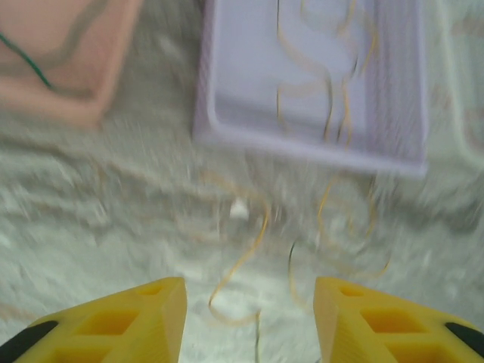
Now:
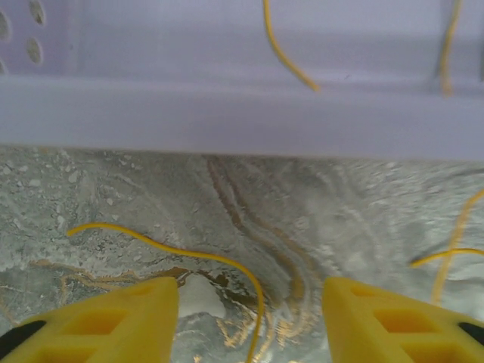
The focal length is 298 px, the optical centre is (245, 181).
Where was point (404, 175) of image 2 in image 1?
[310, 172]
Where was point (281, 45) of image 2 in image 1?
[273, 116]
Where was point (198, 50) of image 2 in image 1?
[244, 112]
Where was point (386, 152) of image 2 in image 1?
[317, 155]
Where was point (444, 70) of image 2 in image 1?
[325, 135]
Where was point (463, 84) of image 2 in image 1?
[331, 141]
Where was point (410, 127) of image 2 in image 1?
[321, 151]
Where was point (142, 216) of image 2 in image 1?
[220, 175]
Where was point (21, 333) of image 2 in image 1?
on the gripper
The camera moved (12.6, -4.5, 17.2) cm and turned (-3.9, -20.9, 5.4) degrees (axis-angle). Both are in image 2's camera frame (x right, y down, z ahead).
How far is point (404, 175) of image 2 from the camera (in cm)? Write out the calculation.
In image 1: (310, 172)
Lens distortion: small
With the camera's turn undone = (310, 172) rotated by (3.9, 20.9, -5.4) degrees = (438, 135)
Parallax in y = 135 - 175 = -40 px
Pixels from centre = 135 - 181 = -46 px
Depth = (focal length * move down - pixels from centre * move ahead) / parallax = (298 * (-4.5) - (-46) * 17.2) / (-40) = (-1341 - (-791.2)) / (-40) = -549.8 / (-40) = 13.7 cm
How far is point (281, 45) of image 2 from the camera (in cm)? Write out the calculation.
In image 1: (273, 116)
Lens distortion: small
With the camera's turn undone = (273, 116) rotated by (3.9, 20.9, -5.4) degrees = (385, 78)
Parallax in x = 385 - 281 = 104 px
Pixels from centre = 385 - 245 = 140 px
Depth = (focal length * move right - pixels from centre * move ahead) / parallax = (298 * 12.6 - 140 * 17.2) / 104 = (3754.8 - 2408) / 104 = 1346.8 / 104 = 12.9 cm
